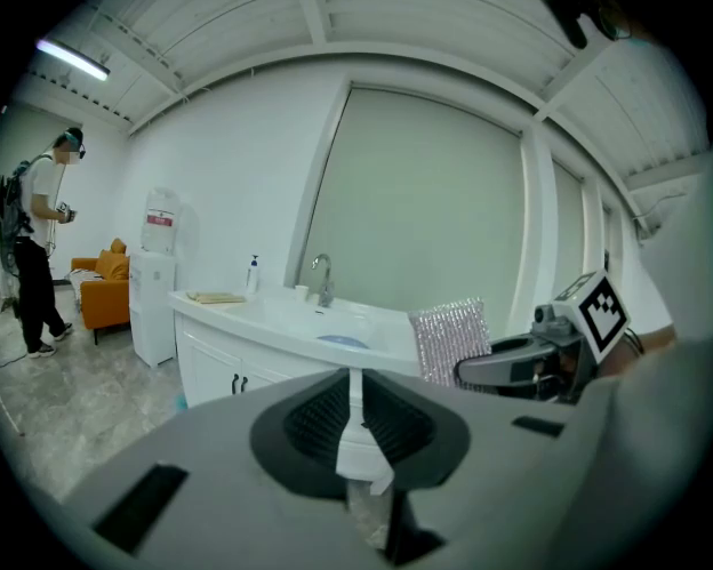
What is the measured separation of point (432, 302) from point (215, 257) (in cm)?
146.1

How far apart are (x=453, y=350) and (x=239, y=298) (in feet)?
2.668

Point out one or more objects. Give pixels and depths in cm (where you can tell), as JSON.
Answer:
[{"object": "small pump bottle", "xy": [254, 273], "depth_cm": 83.4}, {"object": "white water dispenser", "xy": [155, 297]}]

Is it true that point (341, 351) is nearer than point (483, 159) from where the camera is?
Yes

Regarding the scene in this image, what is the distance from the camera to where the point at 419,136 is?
987 mm

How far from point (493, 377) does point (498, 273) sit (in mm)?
1254

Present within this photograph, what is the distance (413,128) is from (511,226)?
103.2cm

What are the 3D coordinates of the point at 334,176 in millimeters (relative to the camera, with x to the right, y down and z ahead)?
(-150, -727, 1039)

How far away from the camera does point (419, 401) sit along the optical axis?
61mm

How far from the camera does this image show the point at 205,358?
1.544ft

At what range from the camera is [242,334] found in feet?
1.457

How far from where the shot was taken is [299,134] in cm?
87.4

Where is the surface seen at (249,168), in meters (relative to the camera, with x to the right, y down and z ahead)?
(-0.707, -0.772, 0.909)

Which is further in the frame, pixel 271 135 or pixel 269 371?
pixel 271 135

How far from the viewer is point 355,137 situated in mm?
1014

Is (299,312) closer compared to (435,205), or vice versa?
(299,312)

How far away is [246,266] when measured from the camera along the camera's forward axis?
947mm

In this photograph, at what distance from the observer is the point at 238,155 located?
909mm
